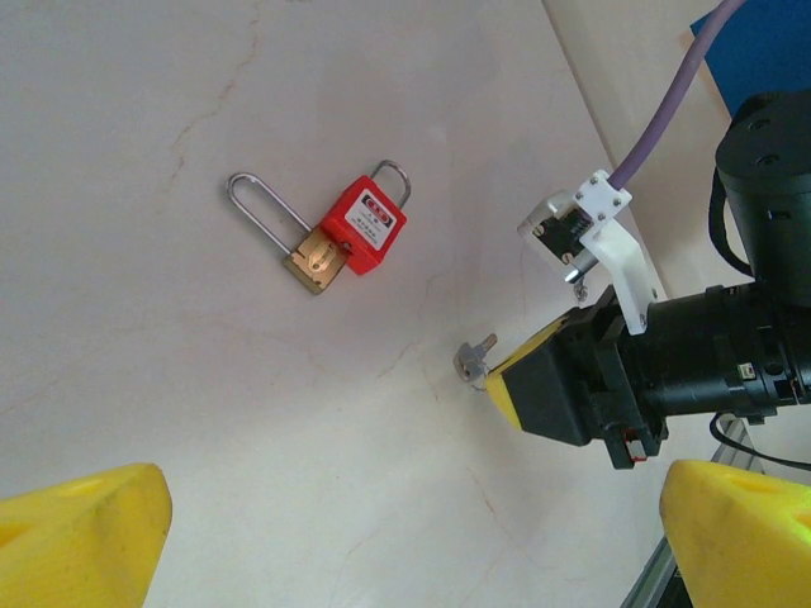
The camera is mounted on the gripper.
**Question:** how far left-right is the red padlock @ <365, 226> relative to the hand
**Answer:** 2.6 cm to the left

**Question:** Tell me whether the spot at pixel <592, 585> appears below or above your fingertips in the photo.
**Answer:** below

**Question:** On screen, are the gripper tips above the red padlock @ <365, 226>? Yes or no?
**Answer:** no

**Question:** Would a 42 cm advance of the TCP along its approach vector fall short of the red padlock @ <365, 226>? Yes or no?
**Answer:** no

